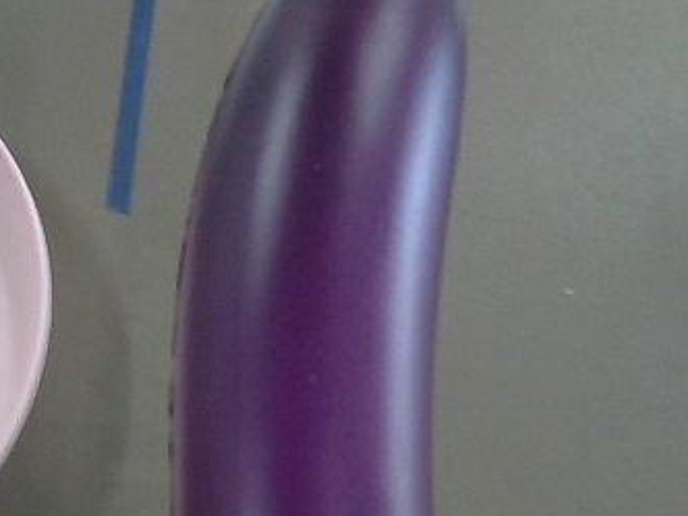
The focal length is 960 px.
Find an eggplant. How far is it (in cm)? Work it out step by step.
Location: (311, 258)
Edge pixels: (172, 399), (429, 407)
Size in pixels = √((429 − 172)² + (407 − 399)²) = 257 px
Physical size ≈ 3.0 cm
Depth = focal length × physical size ÷ size in pixels = 960 × 3.0 ÷ 257 = 11.2 cm
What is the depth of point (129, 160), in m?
0.40
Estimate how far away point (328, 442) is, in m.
0.11
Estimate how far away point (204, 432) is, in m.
0.11
